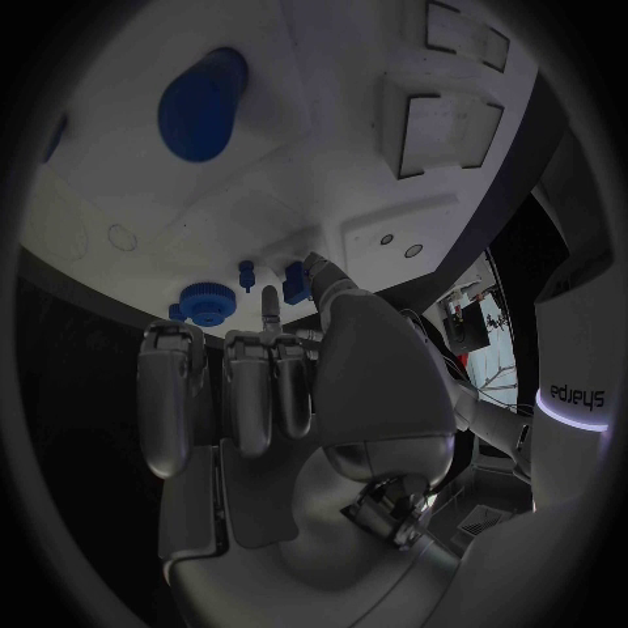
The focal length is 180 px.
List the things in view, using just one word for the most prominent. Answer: Hand
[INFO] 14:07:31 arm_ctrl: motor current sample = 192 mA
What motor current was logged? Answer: The logged motor current was 192 mA.
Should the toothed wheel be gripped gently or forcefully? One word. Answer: Gently
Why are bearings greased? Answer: Grease reduces friction and wear between the moving parts.
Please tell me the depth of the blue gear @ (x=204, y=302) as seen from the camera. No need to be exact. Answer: 6 in.
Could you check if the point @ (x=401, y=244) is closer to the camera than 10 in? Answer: Yep.
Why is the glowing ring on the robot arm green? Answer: It isn't green; it glows whitish-purple.
